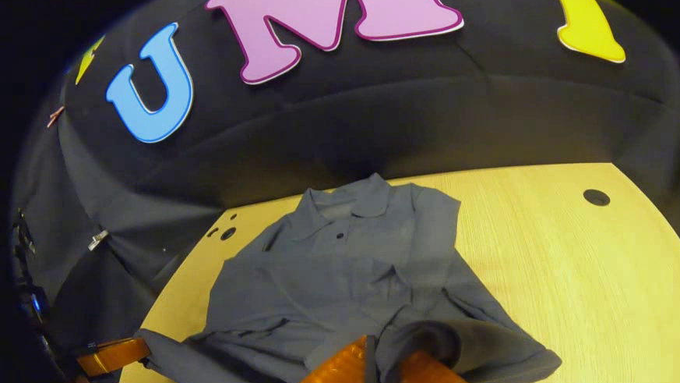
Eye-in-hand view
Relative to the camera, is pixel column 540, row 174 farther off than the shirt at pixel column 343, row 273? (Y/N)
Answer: Y
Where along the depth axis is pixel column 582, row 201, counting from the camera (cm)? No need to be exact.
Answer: 28 cm
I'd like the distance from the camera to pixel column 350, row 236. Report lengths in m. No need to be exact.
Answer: 0.41 m
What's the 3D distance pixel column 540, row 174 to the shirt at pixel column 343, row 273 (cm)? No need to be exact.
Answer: 44 cm
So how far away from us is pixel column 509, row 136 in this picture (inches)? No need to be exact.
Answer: 15 in
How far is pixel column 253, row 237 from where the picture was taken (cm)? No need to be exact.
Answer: 56 cm
